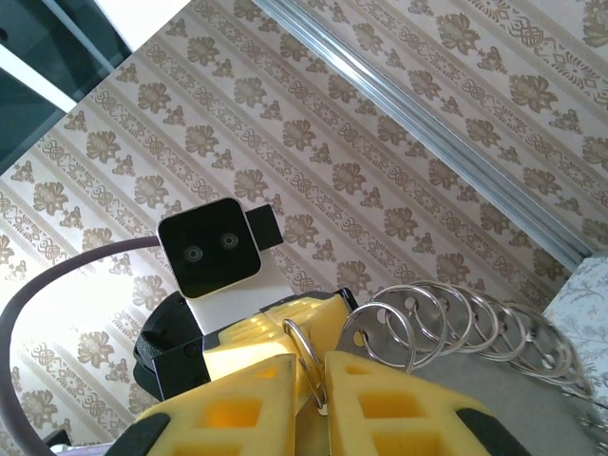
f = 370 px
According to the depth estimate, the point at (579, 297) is 60.1 centimeters from the camera.
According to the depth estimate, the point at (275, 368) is 8.1 centimeters from the camera.
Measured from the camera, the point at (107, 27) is 261.1 centimeters away.
